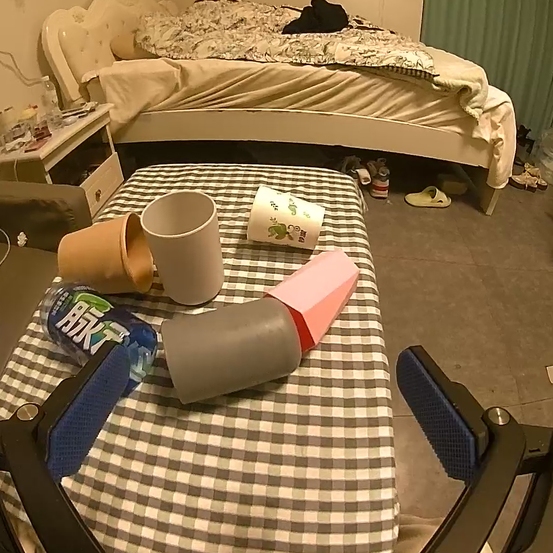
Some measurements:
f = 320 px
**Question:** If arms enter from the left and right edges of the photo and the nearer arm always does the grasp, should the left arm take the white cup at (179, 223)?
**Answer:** yes

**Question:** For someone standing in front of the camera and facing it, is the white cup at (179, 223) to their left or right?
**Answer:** right

